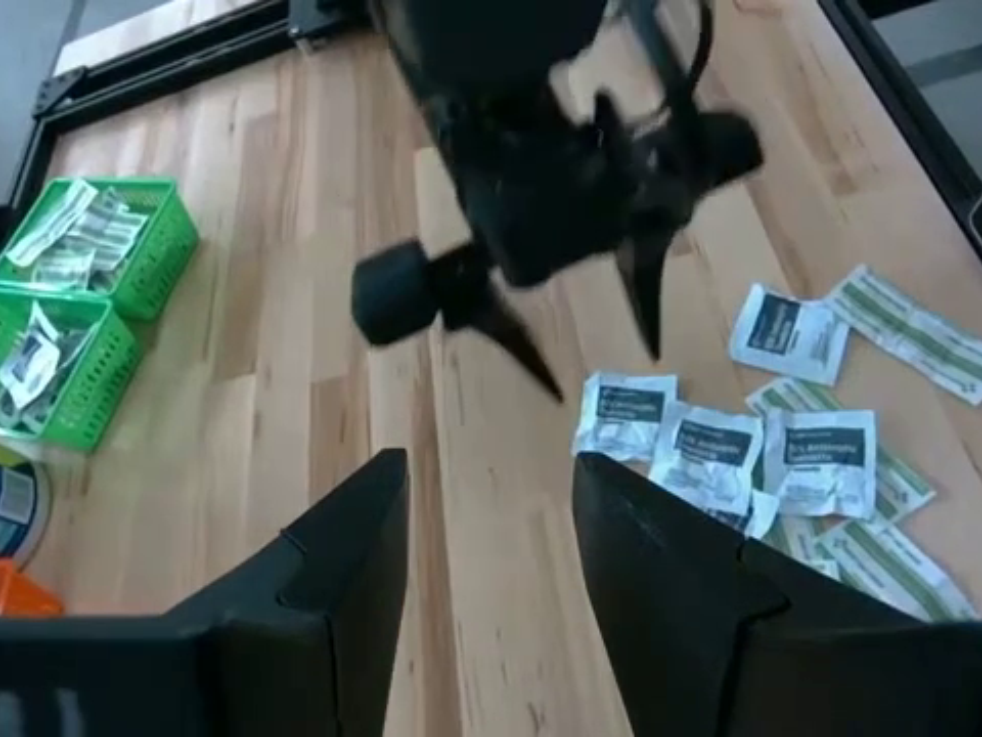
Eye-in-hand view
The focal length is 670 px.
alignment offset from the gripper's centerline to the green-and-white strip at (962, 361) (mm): right: 254 and down: 52
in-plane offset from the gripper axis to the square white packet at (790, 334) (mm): right: 183 and down: 49
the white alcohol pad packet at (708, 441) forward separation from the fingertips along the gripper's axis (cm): 22.3
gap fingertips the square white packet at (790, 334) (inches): 12.5
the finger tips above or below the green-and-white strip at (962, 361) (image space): below
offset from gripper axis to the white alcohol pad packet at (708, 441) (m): right: 0.132 and down: 0.098
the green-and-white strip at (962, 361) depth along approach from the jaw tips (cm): 22.0
